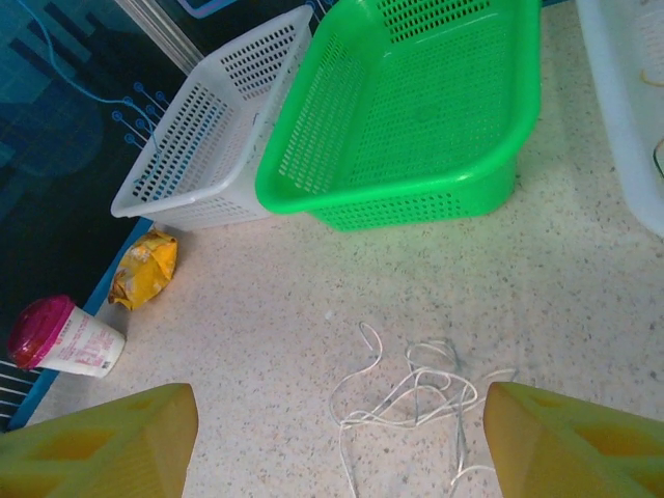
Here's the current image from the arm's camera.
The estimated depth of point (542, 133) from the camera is 379mm.
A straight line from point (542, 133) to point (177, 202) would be 389mm long.
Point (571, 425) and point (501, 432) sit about 19mm from each other.
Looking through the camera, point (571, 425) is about 70mm away.
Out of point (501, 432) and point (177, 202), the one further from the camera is point (177, 202).
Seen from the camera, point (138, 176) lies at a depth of 601mm.
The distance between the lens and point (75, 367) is 514mm.
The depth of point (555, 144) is 364mm.
